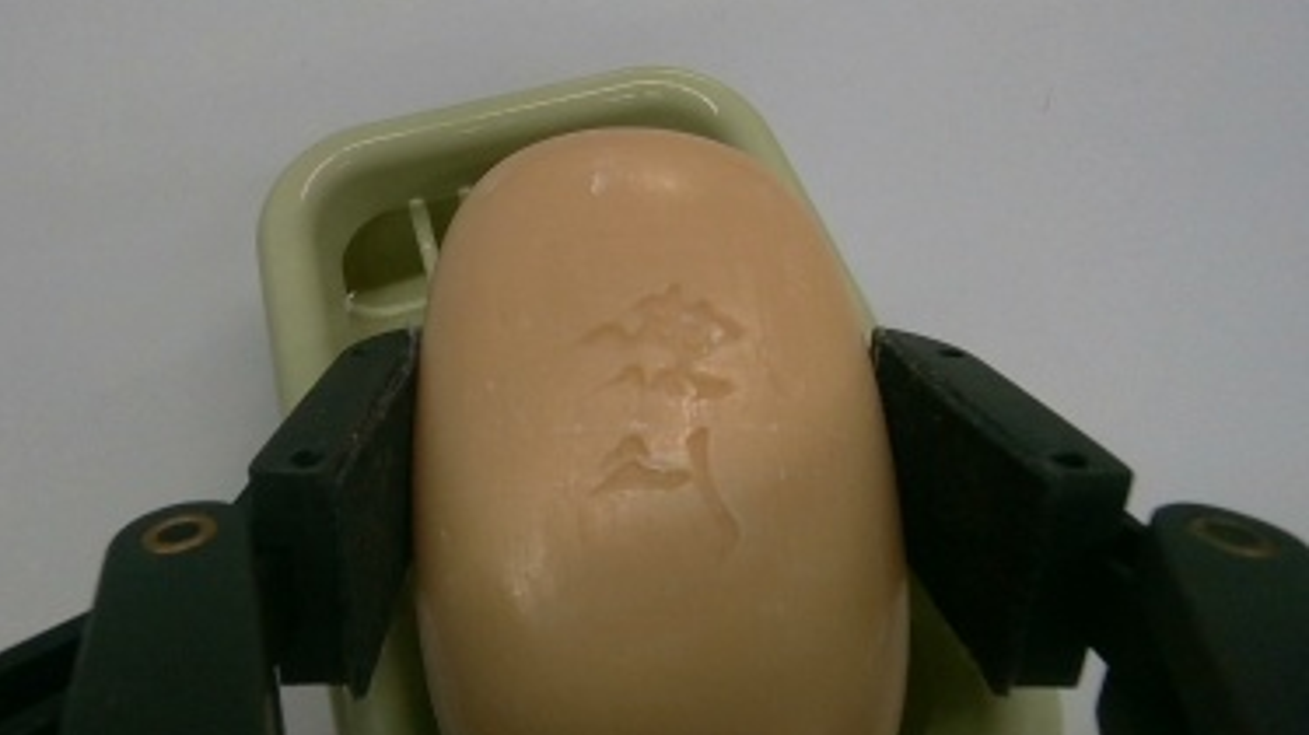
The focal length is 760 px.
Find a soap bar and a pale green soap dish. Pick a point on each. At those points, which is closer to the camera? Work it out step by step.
Soap bar: at (656, 530), depth ≈ 7.2 cm
Pale green soap dish: at (369, 194), depth ≈ 12.5 cm
Comparison: 7.2 < 12.5
Closer: soap bar
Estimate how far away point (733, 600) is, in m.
0.07
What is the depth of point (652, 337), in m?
0.08
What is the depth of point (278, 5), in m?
0.18
